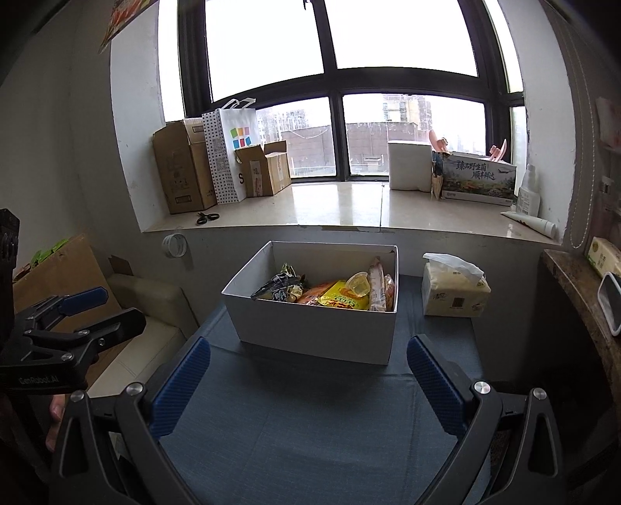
Prompt: Which sits in front relative to the camera, the point at (455, 282) or the point at (134, 192)?
Response: Should be the point at (455, 282).

Prompt: Compute the depth of the point at (311, 422) in camera coordinates. A rough figure will do.
Response: Somewhere near 29 centimetres.

Prompt: How much distance separates the camera from the point at (269, 213)? A rough figure will do.
Response: Looks like 73 centimetres.

